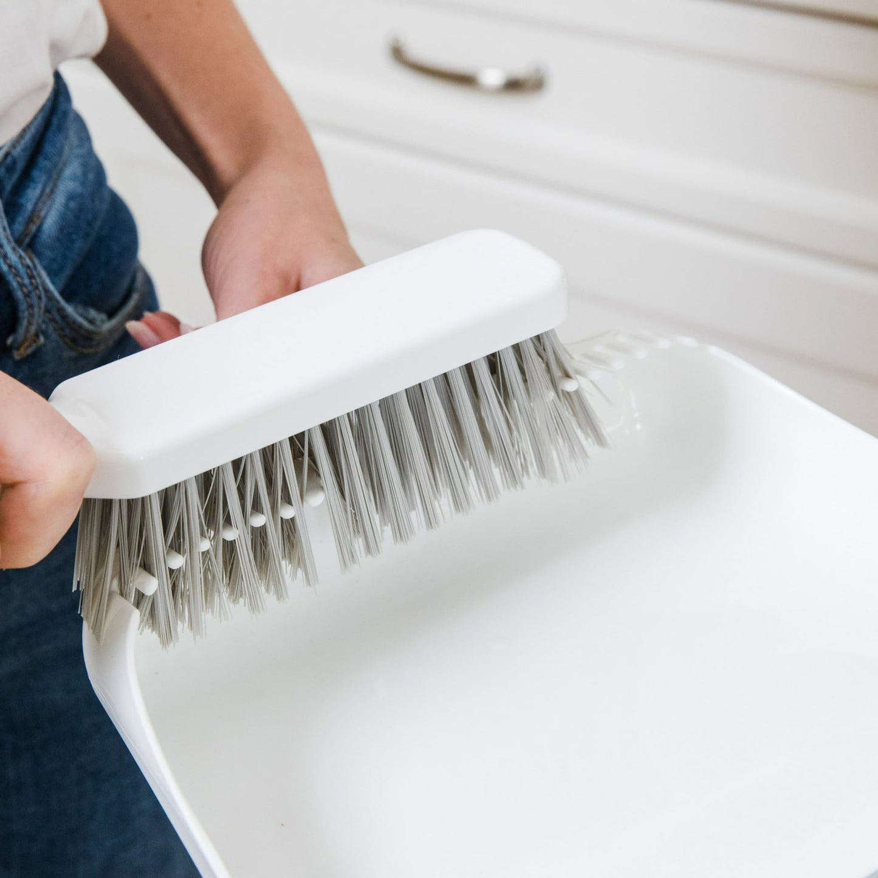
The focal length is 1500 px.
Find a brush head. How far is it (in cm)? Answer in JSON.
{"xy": [307, 360], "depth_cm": 45.0}
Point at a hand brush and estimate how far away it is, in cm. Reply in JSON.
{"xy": [323, 428], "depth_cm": 49.2}
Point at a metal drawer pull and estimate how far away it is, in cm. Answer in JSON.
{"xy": [473, 77], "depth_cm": 98.1}
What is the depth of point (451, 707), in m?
0.463
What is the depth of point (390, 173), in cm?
108.3
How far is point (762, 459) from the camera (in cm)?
52.1
